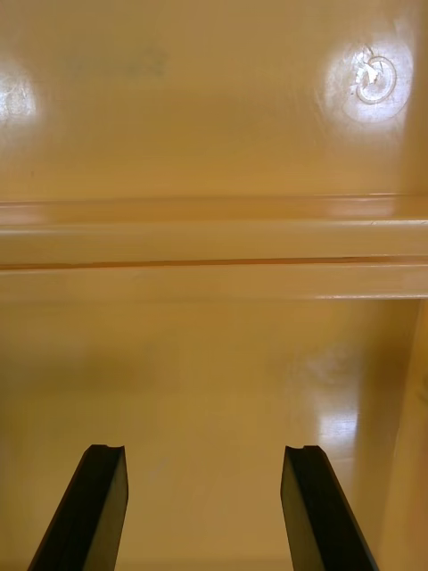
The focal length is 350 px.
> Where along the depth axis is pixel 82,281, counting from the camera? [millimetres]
approximately 136 millimeters
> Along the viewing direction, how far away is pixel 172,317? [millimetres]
approximately 210 millimeters
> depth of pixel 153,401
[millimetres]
approximately 226 millimeters
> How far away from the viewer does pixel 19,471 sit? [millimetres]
approximately 242 millimeters
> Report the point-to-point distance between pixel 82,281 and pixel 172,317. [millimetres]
approximately 82 millimeters
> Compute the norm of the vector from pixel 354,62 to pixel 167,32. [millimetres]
approximately 93 millimeters
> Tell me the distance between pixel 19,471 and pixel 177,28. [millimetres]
approximately 288 millimeters
